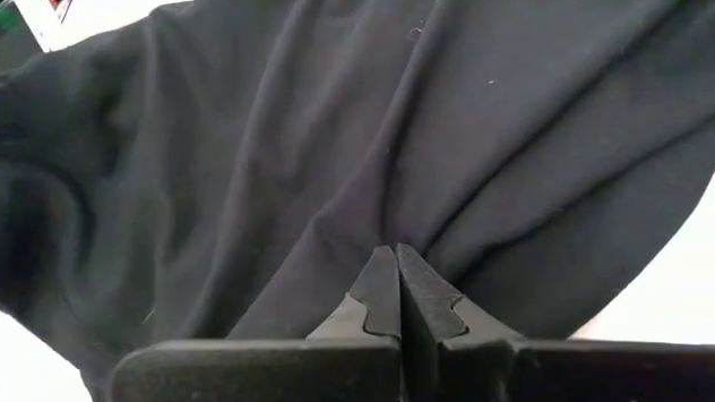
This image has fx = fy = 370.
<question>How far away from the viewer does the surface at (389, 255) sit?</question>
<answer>Roughly 9.7 centimeters.</answer>
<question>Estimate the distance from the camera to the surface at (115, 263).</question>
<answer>Roughly 16.2 centimeters.</answer>
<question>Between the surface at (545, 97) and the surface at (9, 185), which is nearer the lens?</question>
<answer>The surface at (545, 97).</answer>
